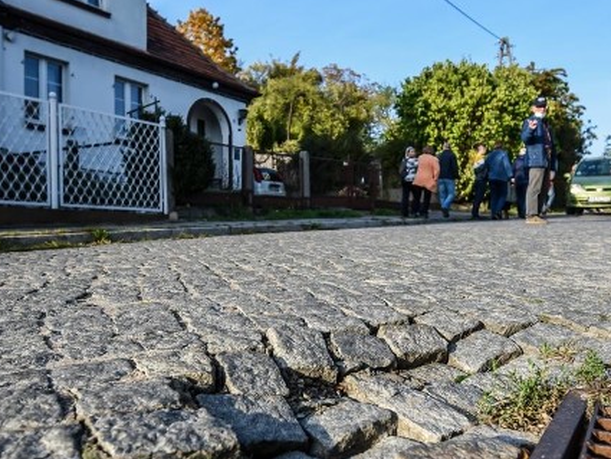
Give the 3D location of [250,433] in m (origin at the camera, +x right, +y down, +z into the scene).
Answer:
(-0.16, 0.61, 1.83)

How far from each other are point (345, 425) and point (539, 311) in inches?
69.9

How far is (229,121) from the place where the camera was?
1889 centimetres

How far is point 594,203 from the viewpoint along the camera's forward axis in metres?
19.8

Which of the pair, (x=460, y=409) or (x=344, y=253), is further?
(x=344, y=253)

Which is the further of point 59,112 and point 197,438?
point 59,112

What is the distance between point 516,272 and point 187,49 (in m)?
16.4

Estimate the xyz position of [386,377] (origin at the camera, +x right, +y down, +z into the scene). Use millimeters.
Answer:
(320, 586, 2419)

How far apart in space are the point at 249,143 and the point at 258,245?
2350 centimetres

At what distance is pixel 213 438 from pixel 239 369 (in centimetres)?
60

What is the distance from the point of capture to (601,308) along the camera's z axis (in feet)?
11.1

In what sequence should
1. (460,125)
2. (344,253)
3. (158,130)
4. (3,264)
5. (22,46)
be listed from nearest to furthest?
(3,264), (344,253), (158,130), (22,46), (460,125)

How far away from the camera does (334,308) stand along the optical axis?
10.5 ft

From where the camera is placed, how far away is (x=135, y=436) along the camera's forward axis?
1637mm

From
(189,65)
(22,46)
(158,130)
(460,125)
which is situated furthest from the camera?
(460,125)

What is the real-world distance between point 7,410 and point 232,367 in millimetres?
750

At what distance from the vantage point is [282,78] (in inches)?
1284

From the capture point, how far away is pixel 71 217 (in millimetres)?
9212

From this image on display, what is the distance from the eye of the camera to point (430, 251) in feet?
20.5

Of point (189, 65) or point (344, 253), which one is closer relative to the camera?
point (344, 253)

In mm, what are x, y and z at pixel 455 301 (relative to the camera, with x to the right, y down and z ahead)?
(865, 417, 3533)

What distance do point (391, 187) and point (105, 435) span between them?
26172mm

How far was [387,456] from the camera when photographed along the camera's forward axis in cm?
186
